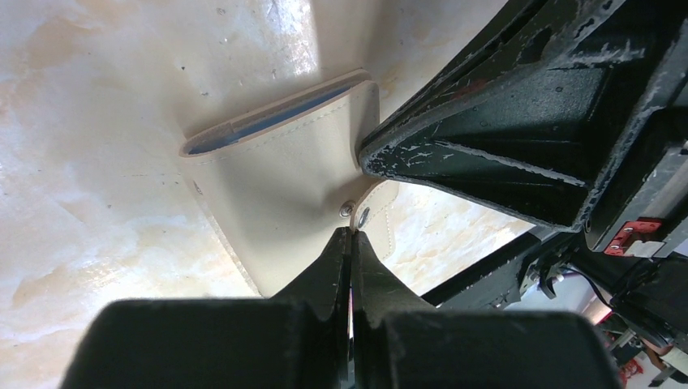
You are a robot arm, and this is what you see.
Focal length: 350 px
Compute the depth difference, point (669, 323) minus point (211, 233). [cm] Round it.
Roughly 17 cm farther from the camera.
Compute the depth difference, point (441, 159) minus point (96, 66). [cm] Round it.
Roughly 3 cm farther from the camera.
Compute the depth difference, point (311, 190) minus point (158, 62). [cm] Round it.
Roughly 4 cm farther from the camera.
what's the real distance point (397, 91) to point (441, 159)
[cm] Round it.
I'd say 5 cm.
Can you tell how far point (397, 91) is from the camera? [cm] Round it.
I'd say 16 cm.
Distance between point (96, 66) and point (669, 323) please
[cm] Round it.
45 cm
